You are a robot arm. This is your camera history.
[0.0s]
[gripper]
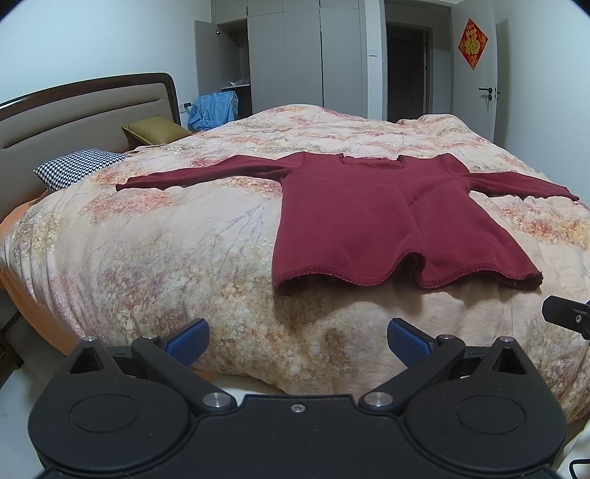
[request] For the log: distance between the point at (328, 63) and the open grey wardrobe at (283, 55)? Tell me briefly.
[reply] roughly 50.0 cm
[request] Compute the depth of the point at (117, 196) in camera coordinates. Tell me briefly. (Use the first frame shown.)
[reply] About 48.5 cm from the camera.
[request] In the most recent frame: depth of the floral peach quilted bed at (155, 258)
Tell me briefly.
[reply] Roughly 32.7 cm from the viewpoint.
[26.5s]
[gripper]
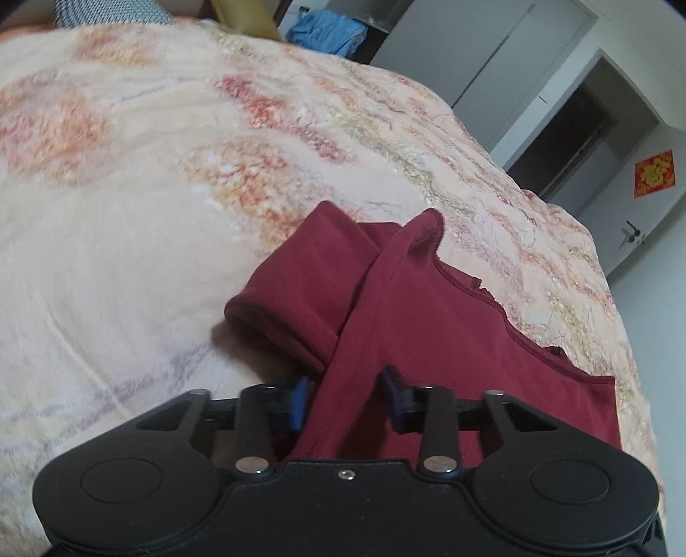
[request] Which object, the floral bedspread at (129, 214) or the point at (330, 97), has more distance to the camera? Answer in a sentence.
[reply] That would be the point at (330, 97).
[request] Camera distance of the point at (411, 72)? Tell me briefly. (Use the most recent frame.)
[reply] Close to 217.2 cm.
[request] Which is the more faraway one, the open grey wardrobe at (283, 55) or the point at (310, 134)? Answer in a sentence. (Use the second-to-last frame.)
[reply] That would be the open grey wardrobe at (283, 55).
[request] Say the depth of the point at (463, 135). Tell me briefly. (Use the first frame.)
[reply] Depth: 101.9 cm.
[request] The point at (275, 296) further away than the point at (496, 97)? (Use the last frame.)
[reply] no
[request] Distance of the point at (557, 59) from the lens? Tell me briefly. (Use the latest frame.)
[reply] Estimated at 163.6 cm.
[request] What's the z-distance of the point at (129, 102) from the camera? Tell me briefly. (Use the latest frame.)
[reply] Somewhere near 22.5 cm.
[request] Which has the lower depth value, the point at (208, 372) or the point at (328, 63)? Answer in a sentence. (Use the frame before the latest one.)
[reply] The point at (208, 372) is closer to the camera.
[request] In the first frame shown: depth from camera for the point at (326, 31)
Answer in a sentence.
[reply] The camera is 221.8 cm from the point at (326, 31).
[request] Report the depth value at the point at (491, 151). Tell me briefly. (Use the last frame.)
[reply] Roughly 231.4 cm from the viewpoint.
